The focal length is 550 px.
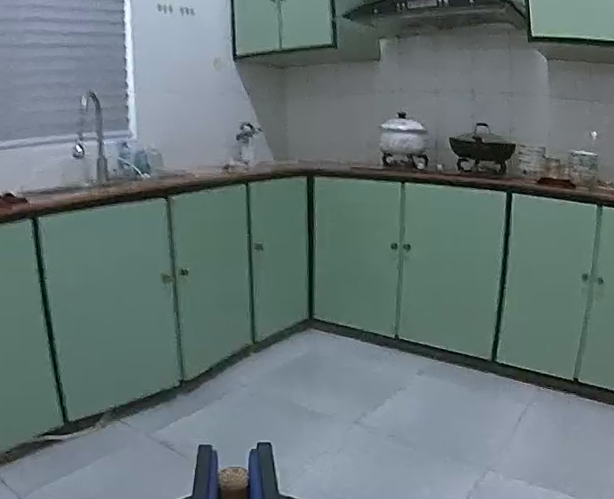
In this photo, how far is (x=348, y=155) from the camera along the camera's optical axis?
299.9 centimetres

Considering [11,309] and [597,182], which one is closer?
[11,309]

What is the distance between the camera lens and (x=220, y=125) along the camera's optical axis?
2.77m

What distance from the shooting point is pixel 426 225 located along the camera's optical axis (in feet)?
7.35

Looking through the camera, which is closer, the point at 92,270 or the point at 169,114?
the point at 92,270

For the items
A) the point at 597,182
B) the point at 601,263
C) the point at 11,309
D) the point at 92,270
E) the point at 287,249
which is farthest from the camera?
the point at 287,249

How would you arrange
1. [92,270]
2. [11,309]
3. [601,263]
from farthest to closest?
[601,263]
[92,270]
[11,309]

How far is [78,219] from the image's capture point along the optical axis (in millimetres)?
1556

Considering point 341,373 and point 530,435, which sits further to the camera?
point 341,373

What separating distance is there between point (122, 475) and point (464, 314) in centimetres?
148.4

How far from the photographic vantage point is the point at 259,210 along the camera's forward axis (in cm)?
226.0

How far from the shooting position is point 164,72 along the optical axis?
8.013 feet

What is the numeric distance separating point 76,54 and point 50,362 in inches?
51.40

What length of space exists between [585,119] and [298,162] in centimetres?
155.7

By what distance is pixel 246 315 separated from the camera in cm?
225.4

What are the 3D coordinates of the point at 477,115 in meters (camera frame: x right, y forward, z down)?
(0.844, 2.537, -0.664)

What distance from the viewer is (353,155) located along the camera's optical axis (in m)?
2.98

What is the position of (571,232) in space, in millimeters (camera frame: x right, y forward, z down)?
(995, 1876, -90)

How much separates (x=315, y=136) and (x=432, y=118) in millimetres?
724

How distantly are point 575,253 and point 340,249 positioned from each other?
1073 millimetres

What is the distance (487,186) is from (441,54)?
0.90 metres

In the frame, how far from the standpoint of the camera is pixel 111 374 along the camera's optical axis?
1.70 meters

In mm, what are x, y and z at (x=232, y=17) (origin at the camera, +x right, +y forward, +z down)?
(-362, 2750, -1265)
